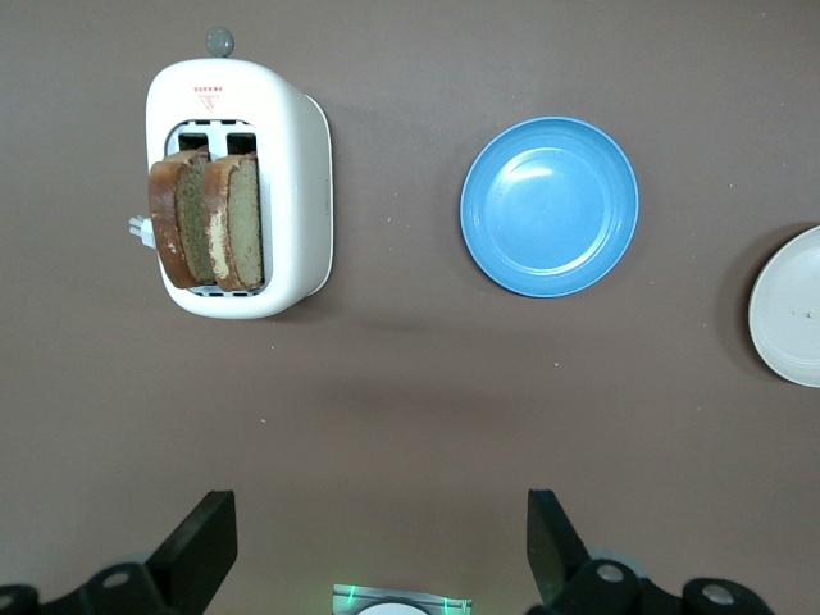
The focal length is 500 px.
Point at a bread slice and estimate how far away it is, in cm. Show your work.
Position in the image: (174, 185)
Edges: (177, 154), (184, 287)
Size in the image = sqrt((184 - 177)^2 + (287 - 154)^2) = 133 px
Actual size ≈ 10.2 cm
Distance = focal length * actual size / size in the image = 500 * 10.2 / 133 = 38.3 cm
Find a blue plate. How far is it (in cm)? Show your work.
Position in the image: (551, 188)
Edges: (550, 117), (550, 296)
Size in the image = 296 - 117 = 179 px
Actual size ≈ 19.9 cm
Distance = focal length * actual size / size in the image = 500 * 19.9 / 179 = 55.6 cm
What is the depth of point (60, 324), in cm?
62.3
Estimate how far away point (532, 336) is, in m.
0.608
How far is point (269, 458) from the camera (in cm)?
65.4
